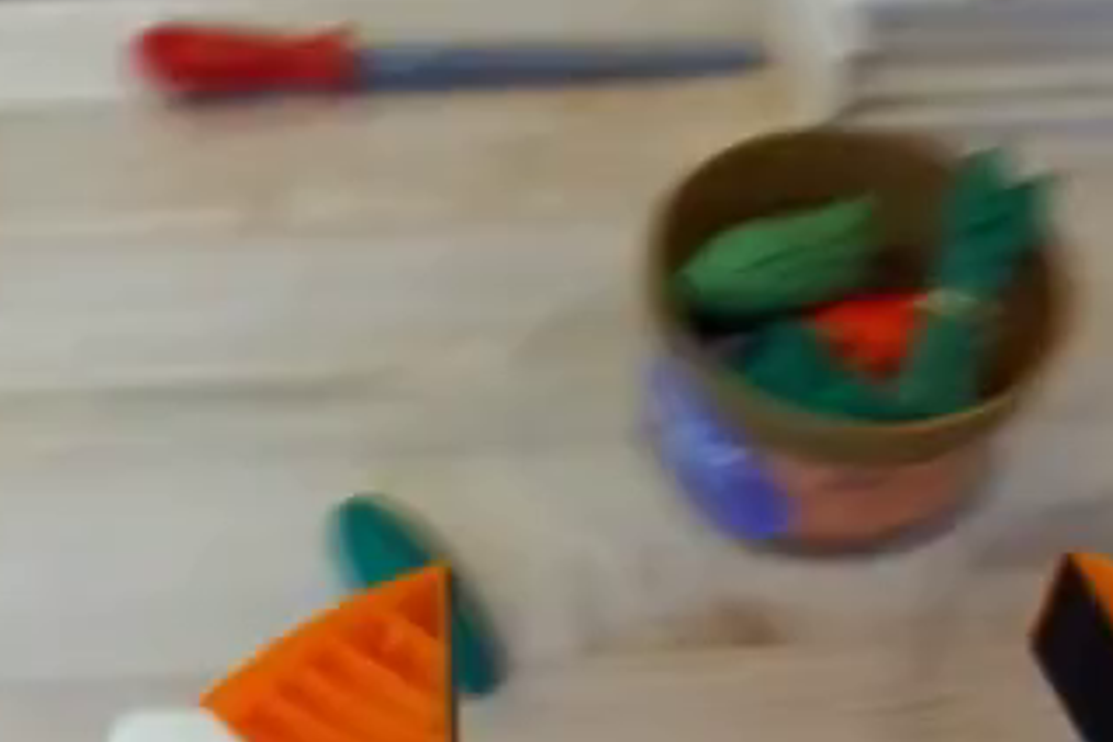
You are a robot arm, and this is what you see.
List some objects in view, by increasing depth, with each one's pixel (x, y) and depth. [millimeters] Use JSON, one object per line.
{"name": "green toy vegetable", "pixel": [992, 215], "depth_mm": 415}
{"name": "brown cup", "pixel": [761, 467], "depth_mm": 427}
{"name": "green toy vegetable", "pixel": [785, 362], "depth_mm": 441}
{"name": "orange toy carrot", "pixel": [873, 334], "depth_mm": 450}
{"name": "dark green oval object", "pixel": [778, 264], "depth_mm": 451}
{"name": "brown bowl", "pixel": [908, 180], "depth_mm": 461}
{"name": "dark green oval object", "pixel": [372, 540], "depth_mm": 462}

